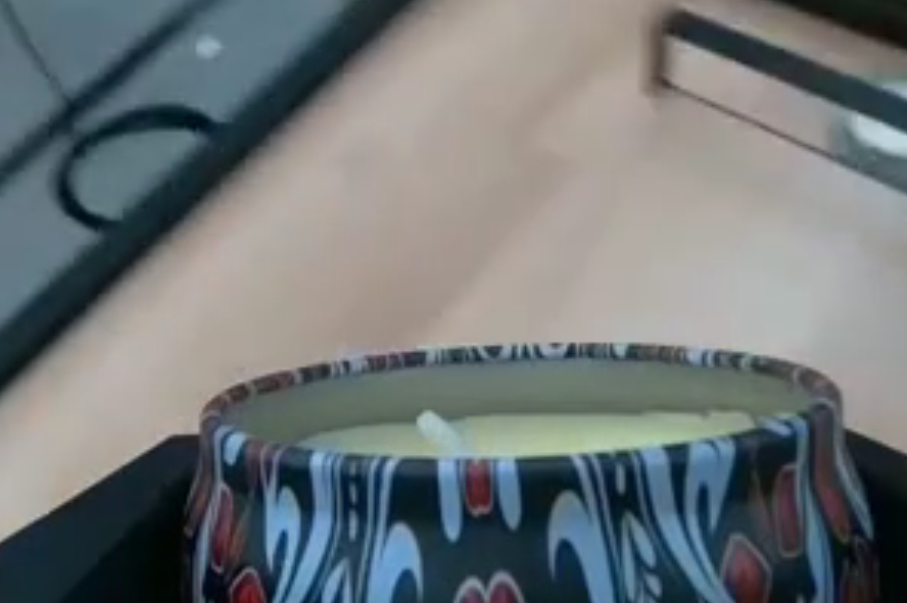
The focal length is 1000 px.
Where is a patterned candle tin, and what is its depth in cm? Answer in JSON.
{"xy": [531, 558], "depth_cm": 6.4}
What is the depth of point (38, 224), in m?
1.679
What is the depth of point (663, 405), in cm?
10.0
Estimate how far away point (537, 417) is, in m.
0.101
